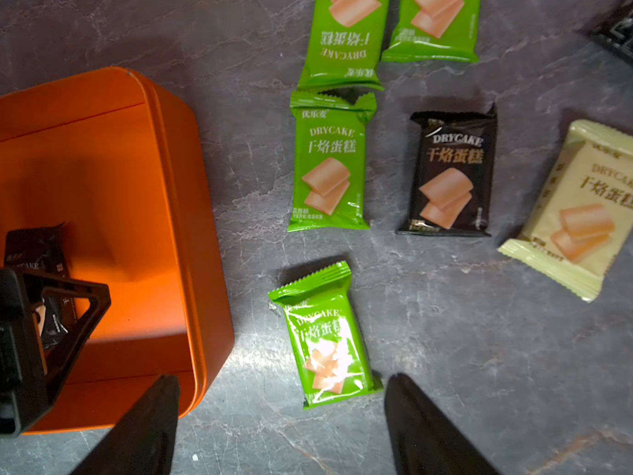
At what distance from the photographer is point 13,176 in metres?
0.211

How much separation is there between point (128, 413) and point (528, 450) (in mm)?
249

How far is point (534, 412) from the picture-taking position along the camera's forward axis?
0.222 metres

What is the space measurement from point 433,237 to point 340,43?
12.7 centimetres

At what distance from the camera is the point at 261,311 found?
0.221m

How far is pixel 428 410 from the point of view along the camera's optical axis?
81 millimetres

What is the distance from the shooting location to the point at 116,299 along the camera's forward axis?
0.219 meters

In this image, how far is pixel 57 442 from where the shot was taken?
0.236 metres

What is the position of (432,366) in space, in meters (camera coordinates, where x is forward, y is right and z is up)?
(0.221, 0.074, -0.078)

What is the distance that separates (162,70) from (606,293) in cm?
31.6

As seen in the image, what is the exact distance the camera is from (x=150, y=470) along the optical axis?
0.079 meters

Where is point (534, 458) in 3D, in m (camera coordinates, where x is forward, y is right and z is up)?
(0.226, 0.136, -0.130)

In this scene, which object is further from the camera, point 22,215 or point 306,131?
point 22,215

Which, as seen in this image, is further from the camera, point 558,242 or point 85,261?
point 85,261

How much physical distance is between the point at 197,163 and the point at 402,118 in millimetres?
136

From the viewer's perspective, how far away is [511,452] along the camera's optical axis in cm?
22.6

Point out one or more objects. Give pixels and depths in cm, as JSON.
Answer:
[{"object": "grey stone-patterned table", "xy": [559, 379], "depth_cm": 21.9}, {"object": "black packet", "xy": [450, 172], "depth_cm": 19.0}, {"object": "cream packet", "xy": [593, 206], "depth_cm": 19.3}, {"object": "glossy green cookie packet", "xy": [323, 335], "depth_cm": 20.5}]
